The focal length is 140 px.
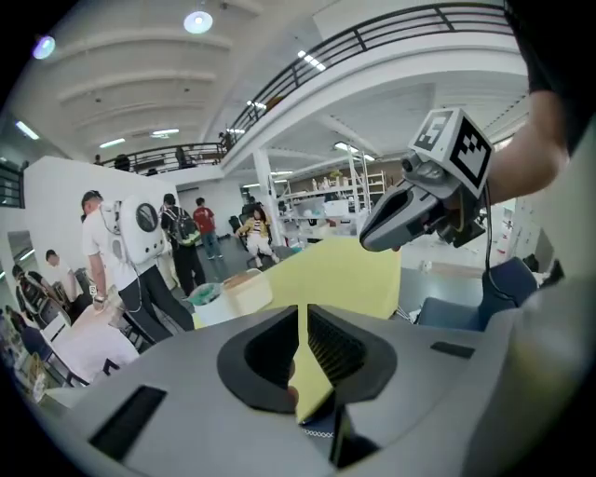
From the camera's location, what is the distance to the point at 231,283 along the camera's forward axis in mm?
546

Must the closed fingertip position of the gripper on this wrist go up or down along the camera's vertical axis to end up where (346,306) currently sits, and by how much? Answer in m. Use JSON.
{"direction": "down", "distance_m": 0.222}

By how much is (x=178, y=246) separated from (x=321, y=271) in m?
2.206

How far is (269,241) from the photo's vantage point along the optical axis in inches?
104.42

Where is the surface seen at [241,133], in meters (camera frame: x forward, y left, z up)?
(3.918, 1.991, 3.407)

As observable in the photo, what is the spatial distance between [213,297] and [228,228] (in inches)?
253.88

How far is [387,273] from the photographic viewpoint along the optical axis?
0.622 metres

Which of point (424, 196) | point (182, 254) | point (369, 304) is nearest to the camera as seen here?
point (424, 196)

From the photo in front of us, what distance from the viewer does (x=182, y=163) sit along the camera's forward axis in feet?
12.434

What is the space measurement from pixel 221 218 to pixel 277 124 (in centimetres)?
481.6

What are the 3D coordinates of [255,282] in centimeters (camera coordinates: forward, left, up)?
(55.2, 18.8, -19.7)

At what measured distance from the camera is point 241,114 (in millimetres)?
2983

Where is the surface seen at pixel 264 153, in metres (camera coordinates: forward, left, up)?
(2.963, 0.843, 1.914)

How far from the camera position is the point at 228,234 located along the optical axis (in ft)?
19.645

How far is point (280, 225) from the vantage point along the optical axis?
3.428 meters

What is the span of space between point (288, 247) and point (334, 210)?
1568 millimetres

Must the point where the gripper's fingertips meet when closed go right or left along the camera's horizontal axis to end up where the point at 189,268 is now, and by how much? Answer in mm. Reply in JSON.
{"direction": "left", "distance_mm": 1810}

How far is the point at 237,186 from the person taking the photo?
19.857 feet

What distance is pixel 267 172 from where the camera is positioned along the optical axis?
120.61 inches

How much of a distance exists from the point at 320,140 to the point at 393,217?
4439 mm

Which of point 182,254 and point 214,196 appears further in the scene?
point 214,196

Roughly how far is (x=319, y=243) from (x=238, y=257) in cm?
281.2

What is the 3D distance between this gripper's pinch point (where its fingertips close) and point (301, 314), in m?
0.466

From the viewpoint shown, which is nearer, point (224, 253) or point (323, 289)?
point (323, 289)

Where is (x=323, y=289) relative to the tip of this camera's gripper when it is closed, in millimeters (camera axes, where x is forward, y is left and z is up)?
(514, -96, -197)

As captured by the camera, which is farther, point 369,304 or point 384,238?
point 369,304

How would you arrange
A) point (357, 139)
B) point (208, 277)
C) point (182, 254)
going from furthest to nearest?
point (357, 139)
point (208, 277)
point (182, 254)
